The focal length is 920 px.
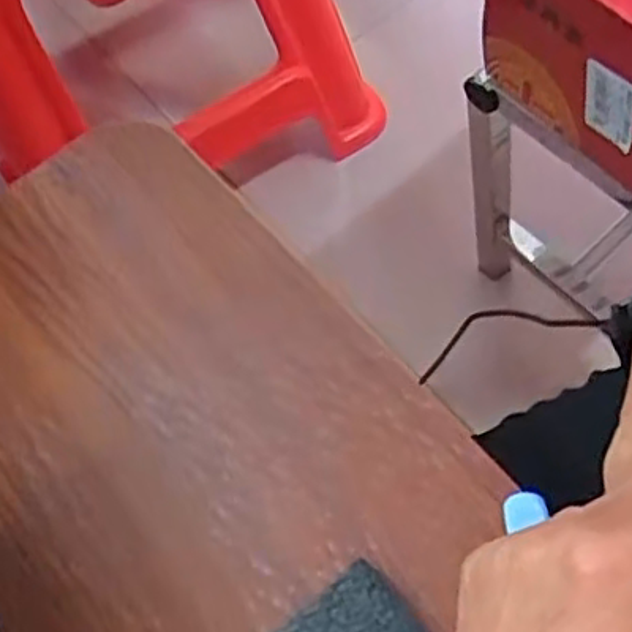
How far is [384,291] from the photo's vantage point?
3.248 ft

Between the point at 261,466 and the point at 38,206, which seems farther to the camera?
the point at 38,206

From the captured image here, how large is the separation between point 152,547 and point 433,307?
2.281 feet

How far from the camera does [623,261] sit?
83.6 centimetres

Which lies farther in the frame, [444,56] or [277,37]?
[444,56]

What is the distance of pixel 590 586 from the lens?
0.198 m

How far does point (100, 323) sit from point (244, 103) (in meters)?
0.559

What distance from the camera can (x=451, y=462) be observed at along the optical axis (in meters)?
0.331

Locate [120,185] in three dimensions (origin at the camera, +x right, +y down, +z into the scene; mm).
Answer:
(-84, -57, 407)

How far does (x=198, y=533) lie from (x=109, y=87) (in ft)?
2.785

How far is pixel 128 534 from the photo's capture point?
0.347 meters

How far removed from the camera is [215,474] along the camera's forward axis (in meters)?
0.355

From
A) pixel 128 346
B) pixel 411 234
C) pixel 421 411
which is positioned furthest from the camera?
pixel 411 234

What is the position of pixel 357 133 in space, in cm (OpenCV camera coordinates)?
(4.6, -20.3, 101.3)

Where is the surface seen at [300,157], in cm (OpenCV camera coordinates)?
(-1.7, -18.1, 104.5)

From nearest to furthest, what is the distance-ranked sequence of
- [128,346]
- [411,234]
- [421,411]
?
[421,411]
[128,346]
[411,234]

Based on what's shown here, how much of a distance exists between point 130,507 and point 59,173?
149 millimetres

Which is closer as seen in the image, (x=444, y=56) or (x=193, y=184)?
(x=193, y=184)

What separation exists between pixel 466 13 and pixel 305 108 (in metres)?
0.310

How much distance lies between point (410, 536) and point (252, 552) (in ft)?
0.187

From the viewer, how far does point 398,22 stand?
106.3 centimetres

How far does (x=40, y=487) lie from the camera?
1.162 feet

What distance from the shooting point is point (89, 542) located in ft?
1.136
